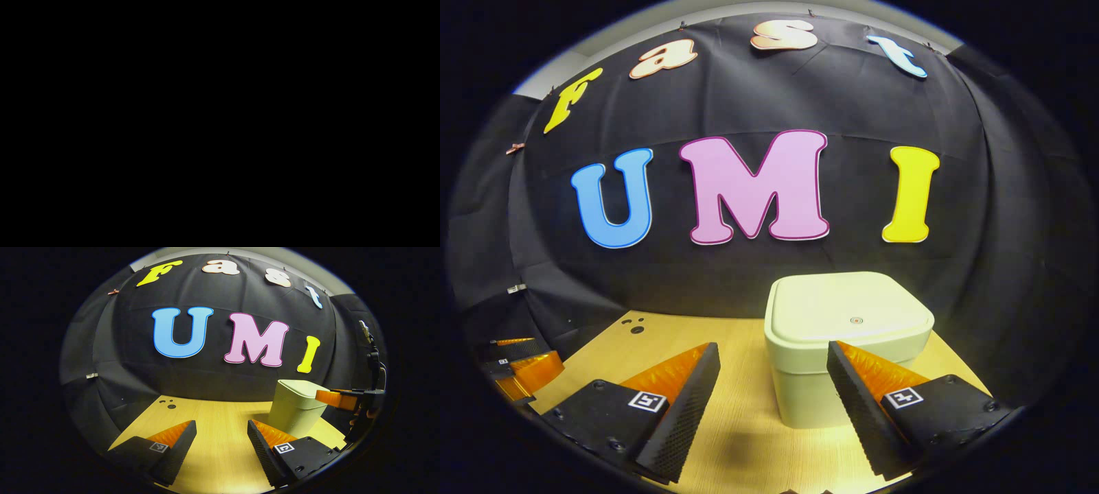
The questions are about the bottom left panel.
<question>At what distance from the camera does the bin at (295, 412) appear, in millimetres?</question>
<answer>Around 253 millimetres</answer>
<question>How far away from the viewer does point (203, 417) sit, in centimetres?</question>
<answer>Around 54.1 centimetres</answer>
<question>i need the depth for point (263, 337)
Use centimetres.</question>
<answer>Around 53.8 centimetres</answer>
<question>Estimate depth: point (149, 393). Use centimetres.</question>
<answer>Around 64.5 centimetres</answer>
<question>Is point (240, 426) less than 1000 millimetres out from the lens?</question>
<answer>Yes</answer>
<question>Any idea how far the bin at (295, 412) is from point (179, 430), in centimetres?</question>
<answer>Around 31.6 centimetres</answer>
